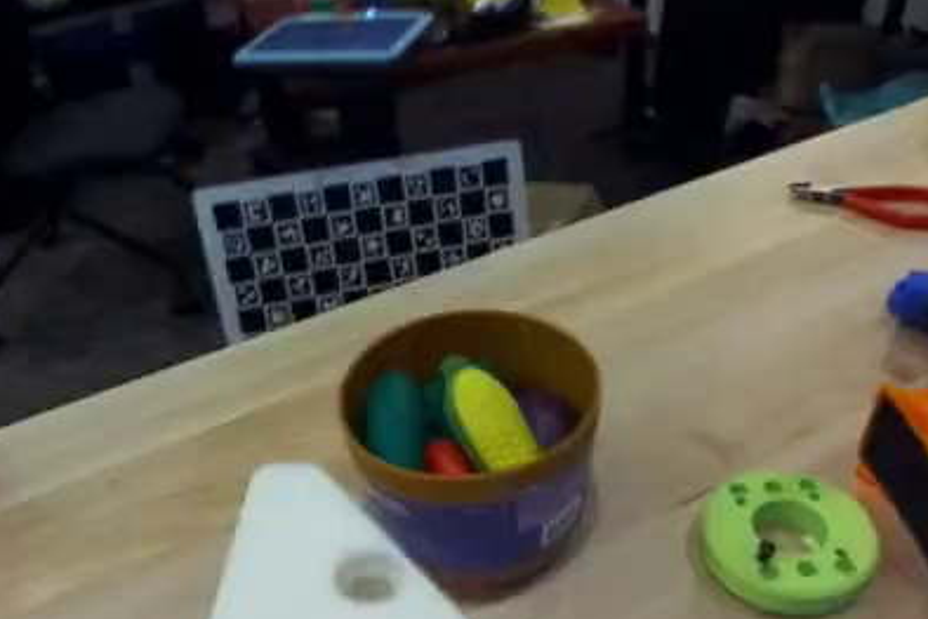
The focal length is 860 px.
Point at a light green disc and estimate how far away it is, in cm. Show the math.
Location: (787, 528)
Edge pixels: (700, 543), (877, 543)
Size in pixels = 877 - 700 = 177 px
Actual size ≈ 8.9 cm
Depth = focal length * actual size / size in pixels = 860 * 8.9 / 177 = 43.2 cm
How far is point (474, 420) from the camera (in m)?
0.440
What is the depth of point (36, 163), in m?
2.185
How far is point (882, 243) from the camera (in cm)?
71.1
